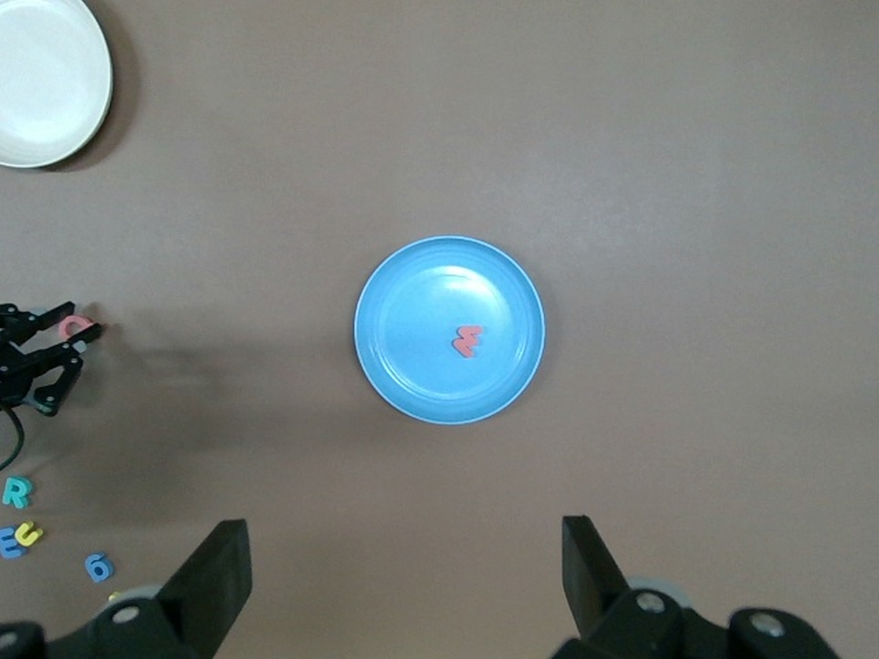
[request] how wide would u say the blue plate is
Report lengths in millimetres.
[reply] 198
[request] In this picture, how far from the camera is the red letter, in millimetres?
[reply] 566
